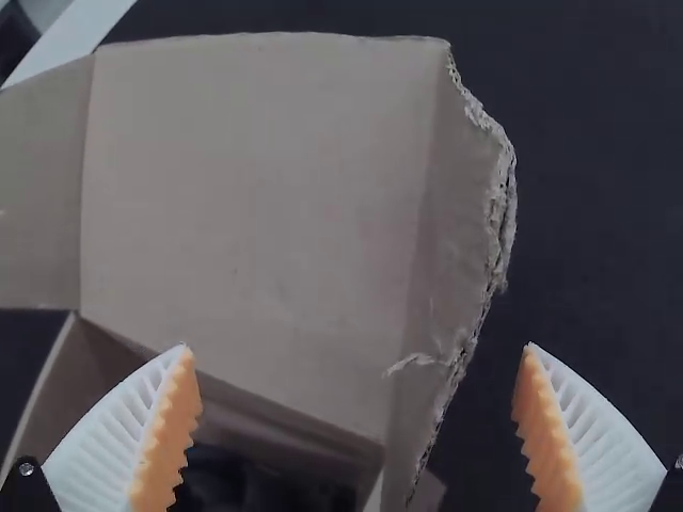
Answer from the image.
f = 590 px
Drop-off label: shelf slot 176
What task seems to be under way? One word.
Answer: Closing
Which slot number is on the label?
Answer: Slot 176
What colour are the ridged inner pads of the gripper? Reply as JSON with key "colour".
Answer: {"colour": "orange"}
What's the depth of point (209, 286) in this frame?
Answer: 0.212 m
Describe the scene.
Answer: An open cardboard box sits on a dark surface, with its flap raised and one edge of the flap torn and ragged. Two white gripper fingers with orange ridged pads reach in from the lower left and lower right. Something dark is inside the box, and a pale strip shows in the top left corner.
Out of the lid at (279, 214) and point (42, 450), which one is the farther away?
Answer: point (42, 450)
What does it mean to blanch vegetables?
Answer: Boil briefly, then cool in ice water
